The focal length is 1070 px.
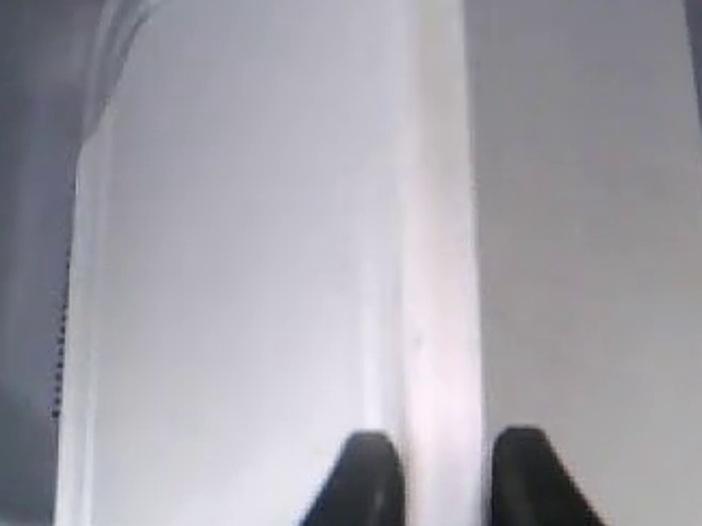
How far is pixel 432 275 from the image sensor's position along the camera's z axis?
11.9 cm

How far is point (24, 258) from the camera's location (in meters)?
0.386

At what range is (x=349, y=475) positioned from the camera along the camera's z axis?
0.342ft

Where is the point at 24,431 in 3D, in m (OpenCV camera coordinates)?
(-0.101, 0.052, 0.348)

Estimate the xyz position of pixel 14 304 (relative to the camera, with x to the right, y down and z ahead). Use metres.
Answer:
(-0.114, 0.014, 0.377)

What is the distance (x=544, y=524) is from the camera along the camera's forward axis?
3.67 inches

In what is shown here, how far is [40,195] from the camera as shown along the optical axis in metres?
0.398

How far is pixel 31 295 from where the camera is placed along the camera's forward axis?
0.381 metres

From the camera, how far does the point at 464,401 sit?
11.5 centimetres

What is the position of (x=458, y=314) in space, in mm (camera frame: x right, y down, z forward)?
(12, 6, 117)

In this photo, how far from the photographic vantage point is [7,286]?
0.379 meters

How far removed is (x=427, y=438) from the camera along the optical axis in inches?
4.48
